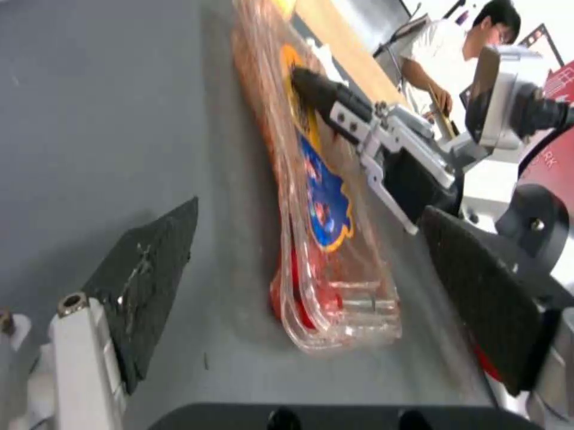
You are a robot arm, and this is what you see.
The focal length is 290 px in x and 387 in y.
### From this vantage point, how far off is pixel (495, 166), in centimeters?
18.0 centimeters.

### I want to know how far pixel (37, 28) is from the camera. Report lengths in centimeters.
The depth is 13.3 centimeters.

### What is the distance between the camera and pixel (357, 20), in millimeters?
Maybe 2985 millimeters.

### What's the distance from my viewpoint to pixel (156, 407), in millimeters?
The depth is 110 millimeters.

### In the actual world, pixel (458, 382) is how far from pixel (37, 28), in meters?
About 0.366 meters, straight-line.

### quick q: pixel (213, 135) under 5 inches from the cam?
No

